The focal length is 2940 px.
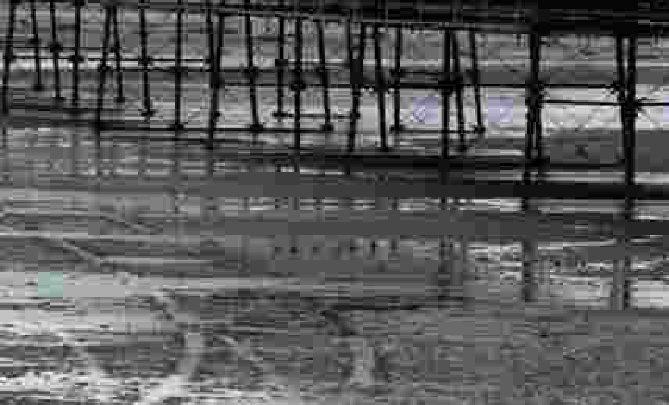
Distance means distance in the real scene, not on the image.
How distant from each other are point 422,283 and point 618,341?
17.7ft

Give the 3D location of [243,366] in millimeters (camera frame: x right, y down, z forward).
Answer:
(-835, 1498, 26797)

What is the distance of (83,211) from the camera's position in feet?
142

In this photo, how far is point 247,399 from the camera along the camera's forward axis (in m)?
24.8

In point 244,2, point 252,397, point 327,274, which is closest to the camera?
point 252,397

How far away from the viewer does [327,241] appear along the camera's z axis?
1548 inches

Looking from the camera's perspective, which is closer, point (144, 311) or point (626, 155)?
point (144, 311)

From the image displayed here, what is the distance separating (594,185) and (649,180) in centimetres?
166

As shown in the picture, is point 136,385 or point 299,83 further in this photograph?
point 299,83

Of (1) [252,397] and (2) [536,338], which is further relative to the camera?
(2) [536,338]

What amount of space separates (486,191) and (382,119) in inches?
353

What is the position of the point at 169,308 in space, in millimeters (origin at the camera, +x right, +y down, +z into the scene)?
(-1749, 1128, 31104)

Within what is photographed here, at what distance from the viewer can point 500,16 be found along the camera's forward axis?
6133cm

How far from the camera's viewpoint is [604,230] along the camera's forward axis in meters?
41.9

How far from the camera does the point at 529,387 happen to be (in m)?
26.0

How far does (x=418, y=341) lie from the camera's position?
95.2 ft

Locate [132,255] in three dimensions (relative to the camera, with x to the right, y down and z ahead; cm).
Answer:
(-253, 67, 3668)

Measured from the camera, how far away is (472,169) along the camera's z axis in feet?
181

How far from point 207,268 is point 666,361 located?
351 inches

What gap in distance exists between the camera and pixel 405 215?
43928mm

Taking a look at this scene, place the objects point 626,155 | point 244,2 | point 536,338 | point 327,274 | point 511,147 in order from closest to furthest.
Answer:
1. point 536,338
2. point 327,274
3. point 626,155
4. point 511,147
5. point 244,2

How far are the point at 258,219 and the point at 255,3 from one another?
114 ft

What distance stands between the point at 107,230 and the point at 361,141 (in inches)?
921
